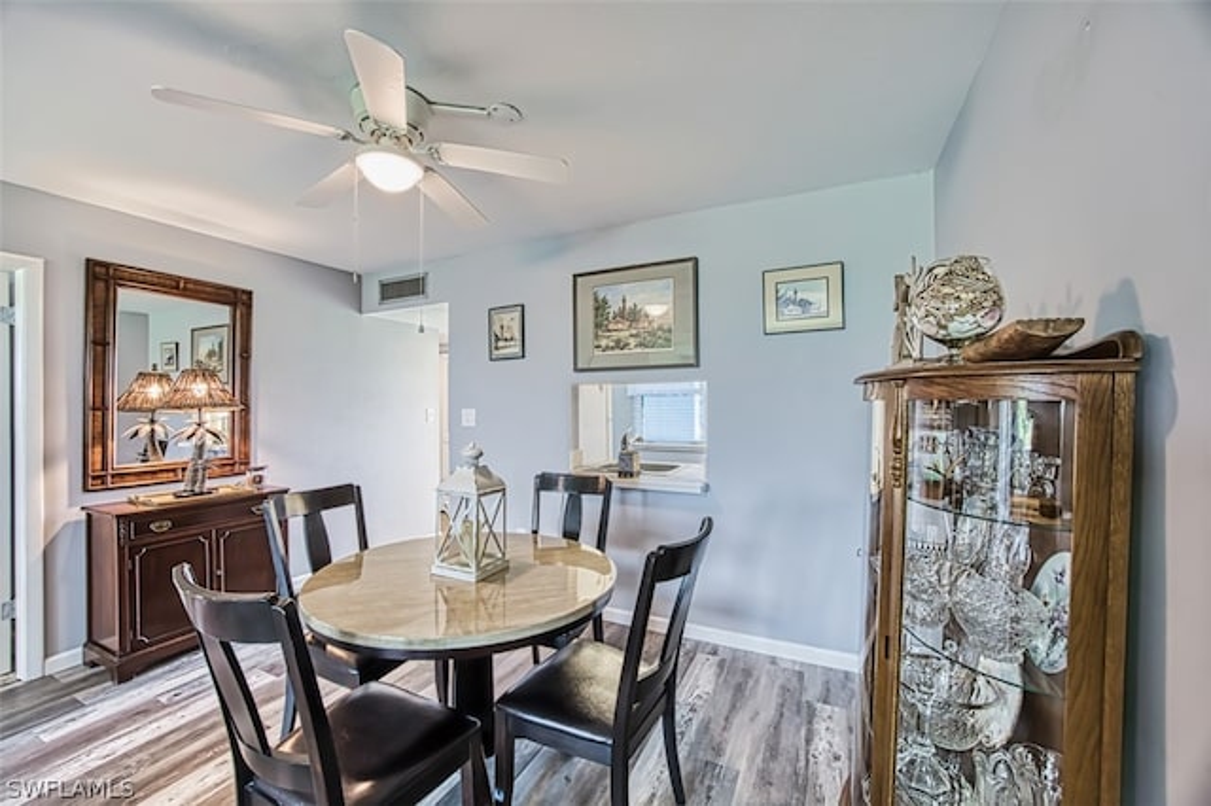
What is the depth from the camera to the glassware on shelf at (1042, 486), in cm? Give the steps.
Opposite edges: (1044, 455), (1044, 518)
Real size across the line of sight ~ 12.5 cm
Size in pixels = 518 - 455 = 63 px
Focal length ~ 520 px
Depth = focal length * real size / size in pixels = 520 * 12.5 / 63 = 103.2 cm
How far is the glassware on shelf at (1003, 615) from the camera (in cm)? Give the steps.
Opposite edges: (951, 601), (1043, 634)
Real size across the line of sight ~ 20.9 cm
Size in pixels = sqrt((1043 - 951)**2 + (634 - 601)**2) = 98 px
Depth = focal length * real size / size in pixels = 520 * 20.9 / 98 = 110.9 cm
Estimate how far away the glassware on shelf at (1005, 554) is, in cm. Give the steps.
Opposite edges: (1011, 524), (1011, 584)
Real size across the line of sight ~ 12.7 cm
Size in pixels = 584 - 524 = 60 px
Depth = focal length * real size / size in pixels = 520 * 12.7 / 60 = 110.1 cm
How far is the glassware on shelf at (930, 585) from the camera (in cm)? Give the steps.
Opposite edges: (928, 551), (925, 627)
Real size across the line of sight ~ 17.1 cm
Size in pixels = sqrt((928 - 925)**2 + (627 - 551)**2) = 76 px
Depth = focal length * real size / size in pixels = 520 * 17.1 / 76 = 117.0 cm
